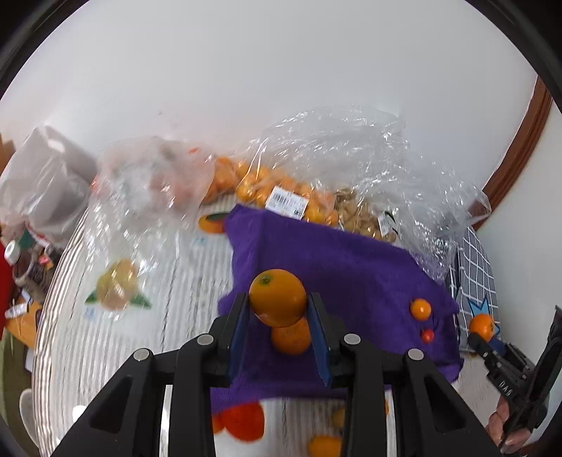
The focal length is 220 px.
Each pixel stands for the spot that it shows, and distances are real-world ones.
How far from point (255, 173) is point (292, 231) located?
0.361 feet

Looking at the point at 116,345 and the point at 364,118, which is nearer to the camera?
the point at 116,345

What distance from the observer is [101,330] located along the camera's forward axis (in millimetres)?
159

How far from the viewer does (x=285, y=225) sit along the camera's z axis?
279 millimetres

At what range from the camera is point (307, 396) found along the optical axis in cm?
16.8

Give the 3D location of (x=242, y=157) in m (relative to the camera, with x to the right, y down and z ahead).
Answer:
(-0.055, -0.136, 0.316)

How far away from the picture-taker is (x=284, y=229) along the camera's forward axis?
279 millimetres

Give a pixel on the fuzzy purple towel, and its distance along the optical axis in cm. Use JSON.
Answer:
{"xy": [351, 267], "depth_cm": 30.3}

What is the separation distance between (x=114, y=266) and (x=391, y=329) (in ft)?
1.167

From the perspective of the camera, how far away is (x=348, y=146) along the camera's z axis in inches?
12.55

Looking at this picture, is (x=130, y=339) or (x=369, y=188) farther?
(x=369, y=188)

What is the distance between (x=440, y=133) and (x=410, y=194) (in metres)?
0.208

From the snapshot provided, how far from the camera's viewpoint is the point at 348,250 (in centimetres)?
30.5

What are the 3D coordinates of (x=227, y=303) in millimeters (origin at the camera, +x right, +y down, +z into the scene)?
(-48, 56, 198)

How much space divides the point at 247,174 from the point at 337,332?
283 millimetres

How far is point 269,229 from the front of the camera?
10.66 inches

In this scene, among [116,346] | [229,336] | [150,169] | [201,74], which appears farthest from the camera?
[201,74]

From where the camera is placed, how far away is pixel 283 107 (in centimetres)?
30.6
